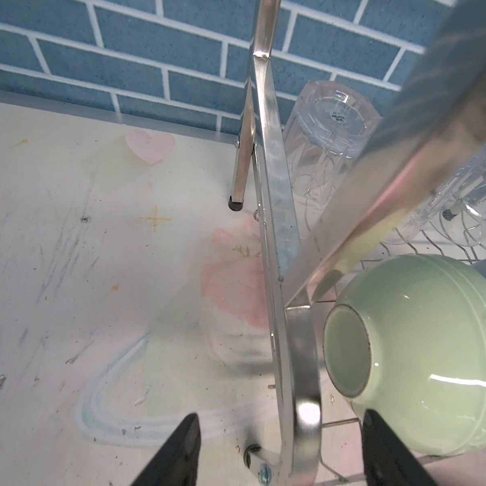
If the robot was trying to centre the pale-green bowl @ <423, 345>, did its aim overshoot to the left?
yes

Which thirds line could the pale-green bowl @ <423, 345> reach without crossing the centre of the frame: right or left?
right

